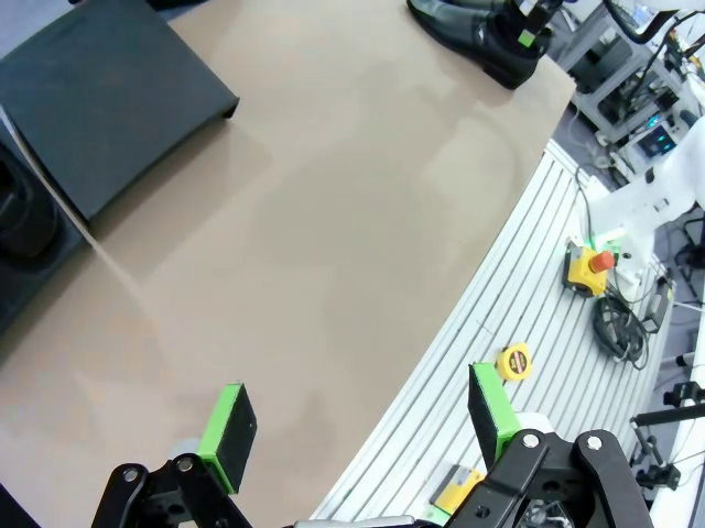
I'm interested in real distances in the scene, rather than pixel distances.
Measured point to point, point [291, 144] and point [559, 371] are 606 mm apart.
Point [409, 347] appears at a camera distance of 446 mm.
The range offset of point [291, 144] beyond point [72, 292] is 130 mm.
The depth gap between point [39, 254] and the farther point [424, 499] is 234 mm.
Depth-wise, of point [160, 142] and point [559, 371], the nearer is point [160, 142].
